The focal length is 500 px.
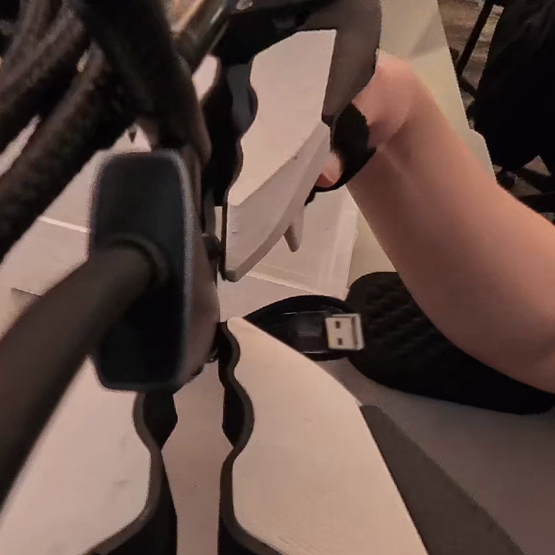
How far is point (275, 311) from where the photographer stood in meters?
0.179

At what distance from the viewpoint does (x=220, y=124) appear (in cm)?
19.2

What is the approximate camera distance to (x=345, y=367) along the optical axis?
426 millimetres

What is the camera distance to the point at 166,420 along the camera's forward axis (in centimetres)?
9.7

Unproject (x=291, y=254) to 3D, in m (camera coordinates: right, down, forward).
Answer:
(0.010, -0.017, 0.513)

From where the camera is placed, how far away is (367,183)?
1.101ft

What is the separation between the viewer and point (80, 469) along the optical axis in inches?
2.88

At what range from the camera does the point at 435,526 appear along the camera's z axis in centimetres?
7.1

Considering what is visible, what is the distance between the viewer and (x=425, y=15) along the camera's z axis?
1.125m

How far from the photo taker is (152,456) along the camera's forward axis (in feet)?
0.254

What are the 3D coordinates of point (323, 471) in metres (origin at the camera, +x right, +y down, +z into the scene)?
(0.007, 0.032, 0.079)

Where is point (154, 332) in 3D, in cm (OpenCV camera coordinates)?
(-1.6, 0.8, 6.4)
